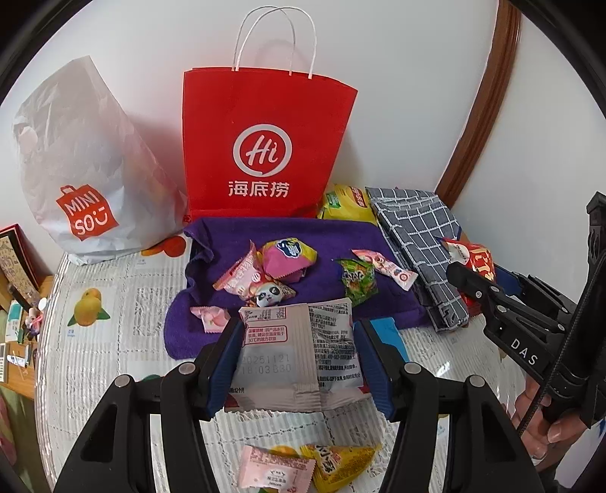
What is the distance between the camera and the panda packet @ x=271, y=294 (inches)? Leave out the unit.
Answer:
11.1
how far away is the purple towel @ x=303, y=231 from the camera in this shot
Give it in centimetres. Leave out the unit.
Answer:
41.3
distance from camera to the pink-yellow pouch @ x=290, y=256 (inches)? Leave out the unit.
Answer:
11.9
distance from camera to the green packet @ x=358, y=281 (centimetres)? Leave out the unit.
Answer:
32.5
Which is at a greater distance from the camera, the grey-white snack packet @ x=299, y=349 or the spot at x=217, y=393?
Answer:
grey-white snack packet @ x=299, y=349
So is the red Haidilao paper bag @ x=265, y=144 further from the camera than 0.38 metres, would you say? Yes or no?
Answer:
No
